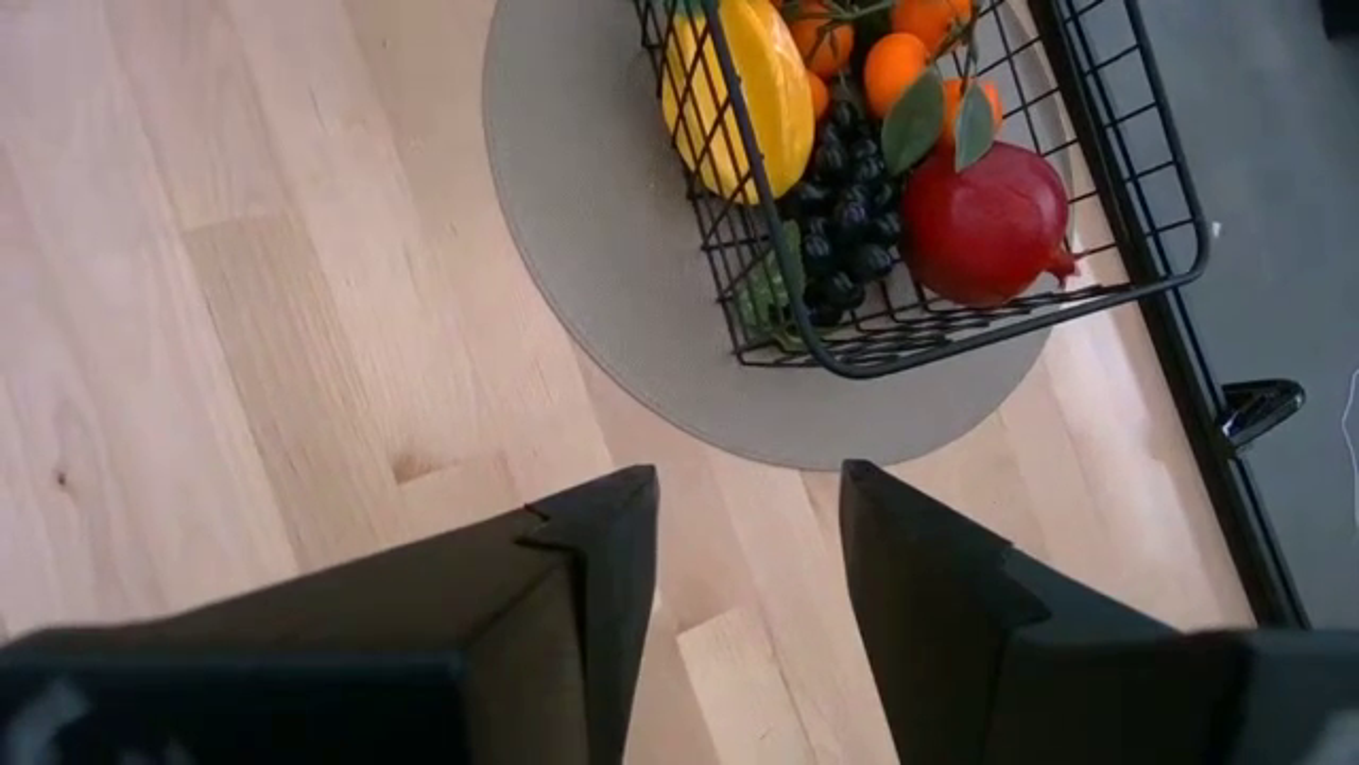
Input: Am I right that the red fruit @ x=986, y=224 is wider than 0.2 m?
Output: No.
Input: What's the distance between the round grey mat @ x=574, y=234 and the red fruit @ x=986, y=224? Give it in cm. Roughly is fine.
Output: 20 cm.
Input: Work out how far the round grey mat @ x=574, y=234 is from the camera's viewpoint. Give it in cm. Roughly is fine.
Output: 34 cm.
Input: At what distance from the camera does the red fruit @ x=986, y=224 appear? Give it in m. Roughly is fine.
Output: 0.33 m.
